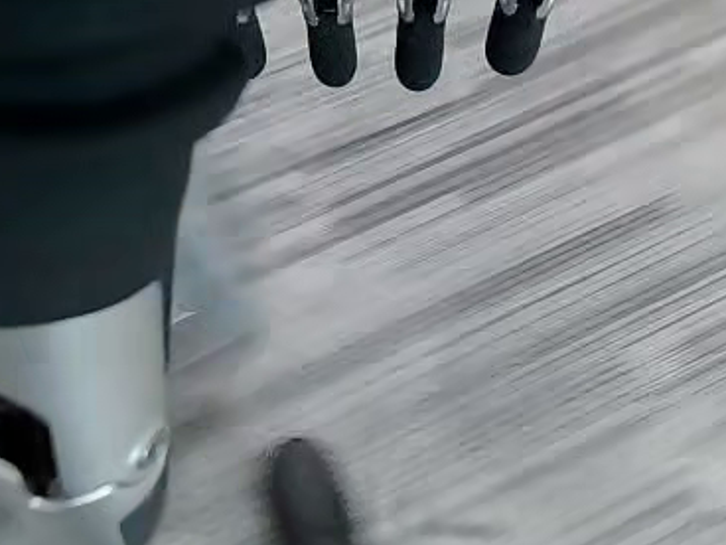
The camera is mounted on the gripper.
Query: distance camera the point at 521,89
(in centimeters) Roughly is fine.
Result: Maybe 63 centimeters.
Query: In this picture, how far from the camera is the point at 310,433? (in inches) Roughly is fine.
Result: 21 inches from the camera.
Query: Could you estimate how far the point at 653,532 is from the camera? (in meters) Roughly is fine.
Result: 0.51 meters or so.
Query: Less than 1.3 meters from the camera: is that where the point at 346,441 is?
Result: Yes.
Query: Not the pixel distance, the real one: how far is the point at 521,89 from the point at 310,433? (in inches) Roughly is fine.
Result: The distance is about 16 inches.
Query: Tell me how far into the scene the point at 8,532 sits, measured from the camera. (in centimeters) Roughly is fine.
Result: The depth is 51 centimeters.
